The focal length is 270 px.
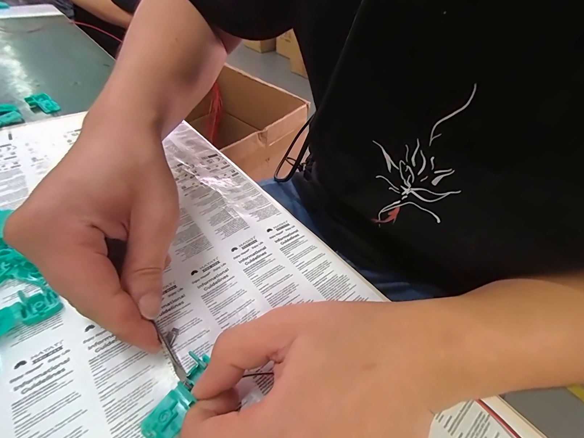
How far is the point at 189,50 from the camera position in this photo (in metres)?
0.251

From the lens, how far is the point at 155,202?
15.7cm

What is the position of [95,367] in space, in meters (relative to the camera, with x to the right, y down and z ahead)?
(-0.114, 0.086, 0.159)

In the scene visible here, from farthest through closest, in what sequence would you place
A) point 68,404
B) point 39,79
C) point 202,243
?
point 39,79, point 202,243, point 68,404

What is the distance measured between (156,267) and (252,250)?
79 mm

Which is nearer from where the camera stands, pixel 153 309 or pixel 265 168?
pixel 153 309

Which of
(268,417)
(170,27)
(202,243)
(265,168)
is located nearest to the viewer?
(268,417)

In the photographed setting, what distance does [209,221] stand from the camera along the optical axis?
9.58 inches

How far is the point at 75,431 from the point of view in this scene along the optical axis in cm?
13.9

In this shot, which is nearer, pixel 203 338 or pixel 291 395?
pixel 291 395

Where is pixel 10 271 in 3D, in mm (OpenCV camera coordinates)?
(-195, 37, 191)

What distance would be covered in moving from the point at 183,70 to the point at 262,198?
13.3 centimetres

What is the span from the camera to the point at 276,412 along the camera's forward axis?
0.105 m

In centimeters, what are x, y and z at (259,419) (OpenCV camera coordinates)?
(-1.2, 7.7, 10.6)

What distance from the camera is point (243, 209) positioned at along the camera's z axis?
0.842ft

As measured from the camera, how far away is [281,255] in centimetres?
22.4

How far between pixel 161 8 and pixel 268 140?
464 millimetres

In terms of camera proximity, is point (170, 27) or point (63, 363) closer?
point (63, 363)

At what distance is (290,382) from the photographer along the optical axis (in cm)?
11.2

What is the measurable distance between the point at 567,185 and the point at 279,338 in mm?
222

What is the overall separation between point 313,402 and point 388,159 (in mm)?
193

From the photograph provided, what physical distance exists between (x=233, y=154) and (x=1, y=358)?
548 mm

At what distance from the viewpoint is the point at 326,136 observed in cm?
27.0
